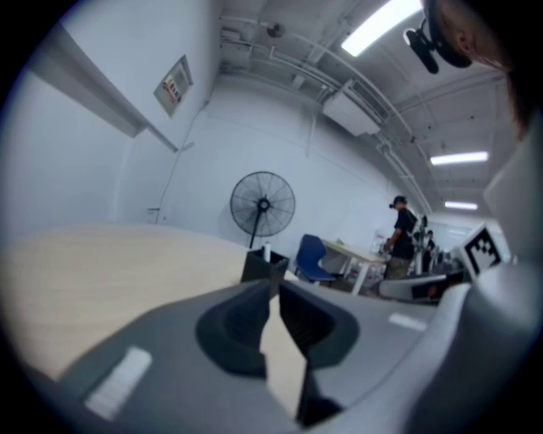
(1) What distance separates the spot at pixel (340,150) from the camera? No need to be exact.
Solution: 82 in.
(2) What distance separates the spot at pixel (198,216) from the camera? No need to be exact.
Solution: 61 in.
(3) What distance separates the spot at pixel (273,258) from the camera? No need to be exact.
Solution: 14 in.
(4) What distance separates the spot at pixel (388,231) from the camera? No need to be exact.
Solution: 109 in.
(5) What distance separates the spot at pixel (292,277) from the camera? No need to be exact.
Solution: 19 in.
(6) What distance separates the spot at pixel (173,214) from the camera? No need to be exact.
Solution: 56 in.
